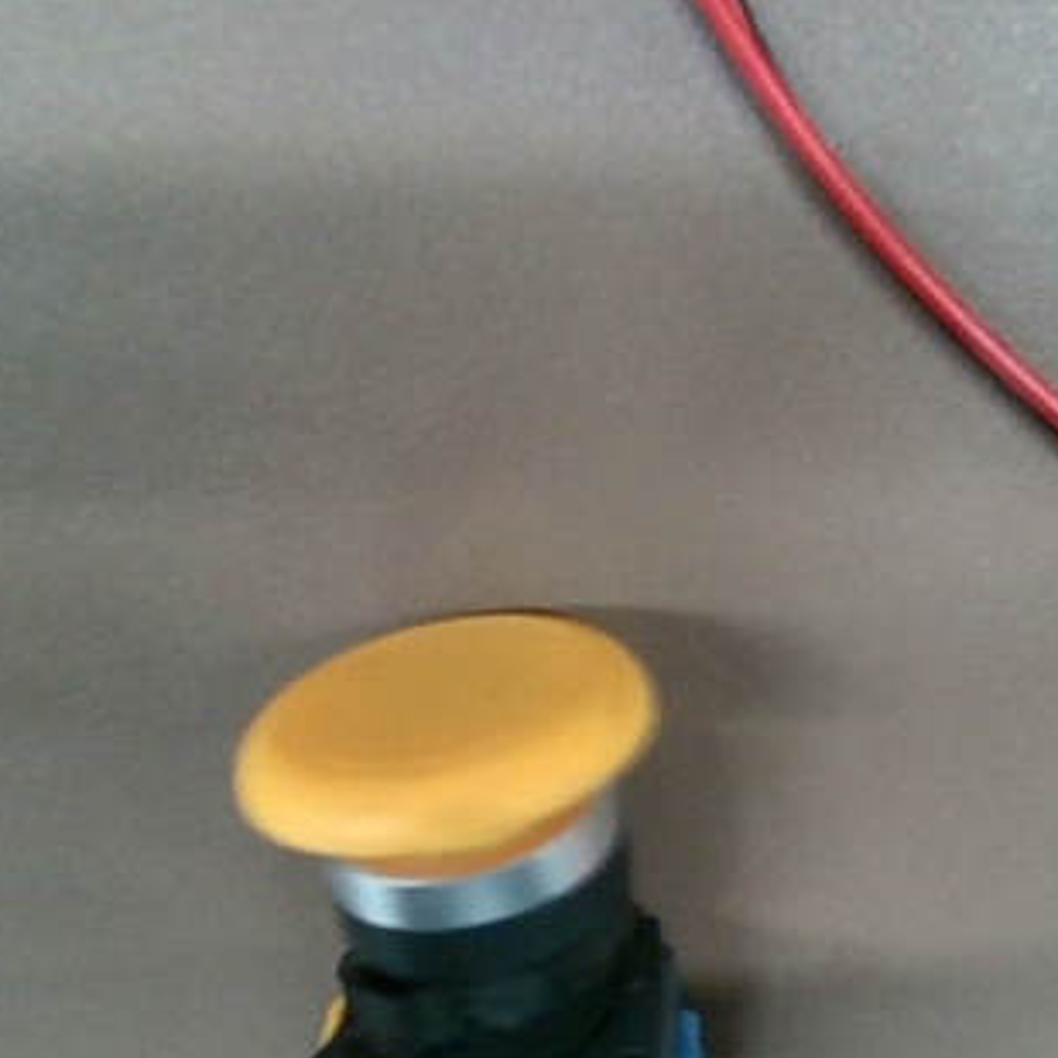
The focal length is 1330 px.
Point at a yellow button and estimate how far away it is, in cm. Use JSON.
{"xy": [446, 744], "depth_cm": 11.9}
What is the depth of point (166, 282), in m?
0.13
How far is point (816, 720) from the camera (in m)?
0.14
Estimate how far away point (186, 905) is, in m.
0.16
